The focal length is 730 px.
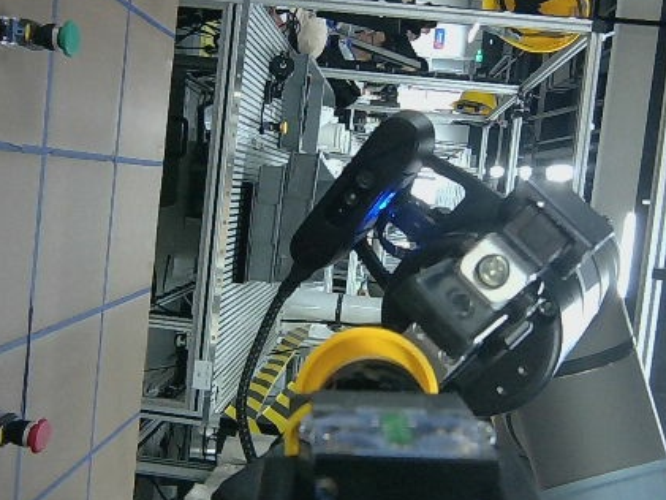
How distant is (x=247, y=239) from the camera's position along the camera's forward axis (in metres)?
2.20

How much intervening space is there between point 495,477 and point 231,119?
6.092 ft

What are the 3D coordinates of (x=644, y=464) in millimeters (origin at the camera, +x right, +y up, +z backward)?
(165, -114, -393)

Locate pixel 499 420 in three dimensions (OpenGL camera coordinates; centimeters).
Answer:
(9.6, -9.8, -42.8)

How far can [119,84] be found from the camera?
1139 mm

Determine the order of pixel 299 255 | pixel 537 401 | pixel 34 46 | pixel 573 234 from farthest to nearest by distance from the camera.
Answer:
pixel 34 46
pixel 537 401
pixel 299 255
pixel 573 234

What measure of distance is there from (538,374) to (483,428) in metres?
0.15

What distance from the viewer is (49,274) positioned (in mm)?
982

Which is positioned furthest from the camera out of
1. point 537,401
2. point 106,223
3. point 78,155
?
point 106,223

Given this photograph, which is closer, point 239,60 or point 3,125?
point 3,125

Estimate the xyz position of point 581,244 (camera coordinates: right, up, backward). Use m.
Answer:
(0.081, 0.002, -0.240)

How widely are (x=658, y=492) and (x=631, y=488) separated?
0.059 ft

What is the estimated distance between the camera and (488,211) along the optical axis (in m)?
0.31

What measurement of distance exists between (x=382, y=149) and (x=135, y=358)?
1.15m

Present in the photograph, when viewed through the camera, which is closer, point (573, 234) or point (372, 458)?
point (372, 458)

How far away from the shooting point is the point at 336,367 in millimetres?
189

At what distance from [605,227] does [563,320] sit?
40mm

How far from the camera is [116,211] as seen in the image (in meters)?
1.19

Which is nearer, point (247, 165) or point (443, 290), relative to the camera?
point (443, 290)

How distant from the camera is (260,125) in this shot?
2230mm

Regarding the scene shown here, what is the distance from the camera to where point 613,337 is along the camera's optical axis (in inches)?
15.52

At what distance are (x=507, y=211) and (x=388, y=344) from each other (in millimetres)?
91

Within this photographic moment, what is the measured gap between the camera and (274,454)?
0.530ft
